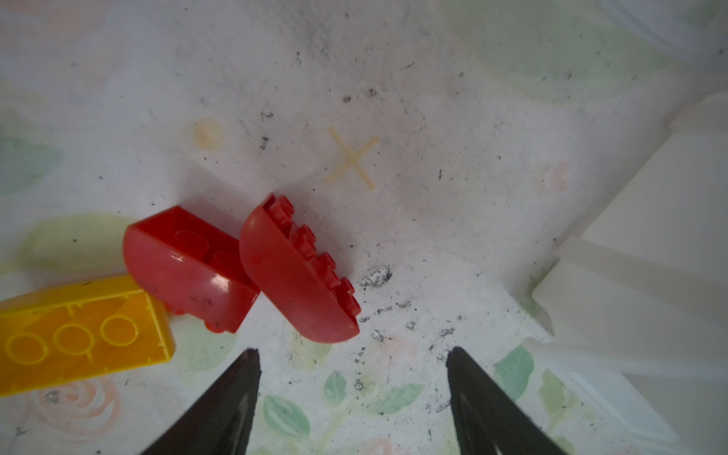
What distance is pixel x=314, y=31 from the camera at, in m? Around 0.107 m.
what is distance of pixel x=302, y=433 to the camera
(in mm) That's 152 mm.
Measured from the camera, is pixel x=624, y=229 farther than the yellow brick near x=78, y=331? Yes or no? Yes
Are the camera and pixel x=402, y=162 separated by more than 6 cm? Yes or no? Yes
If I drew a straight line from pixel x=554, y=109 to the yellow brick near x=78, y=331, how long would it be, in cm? approx 23.4 cm
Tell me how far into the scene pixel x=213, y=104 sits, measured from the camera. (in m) Around 0.106 m.
